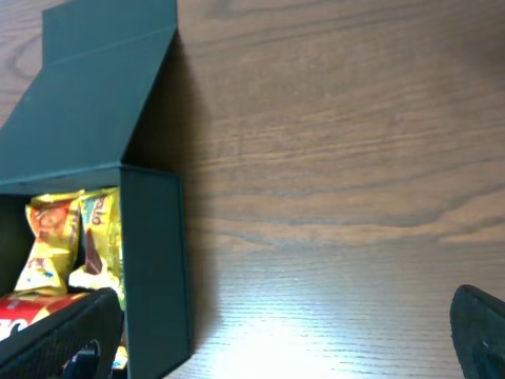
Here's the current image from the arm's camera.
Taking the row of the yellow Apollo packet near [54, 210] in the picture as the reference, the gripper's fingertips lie below it.
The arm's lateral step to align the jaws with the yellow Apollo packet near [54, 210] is 25 cm left.
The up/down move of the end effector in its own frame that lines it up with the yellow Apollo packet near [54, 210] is 10 cm down.
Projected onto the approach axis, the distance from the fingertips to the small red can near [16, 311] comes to 17 cm.
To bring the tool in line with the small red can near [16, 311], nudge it left.
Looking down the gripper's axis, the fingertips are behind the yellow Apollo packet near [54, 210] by 25 cm.
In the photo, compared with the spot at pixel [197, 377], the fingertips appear higher.
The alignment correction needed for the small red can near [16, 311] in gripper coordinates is 25 cm left and 17 cm down.
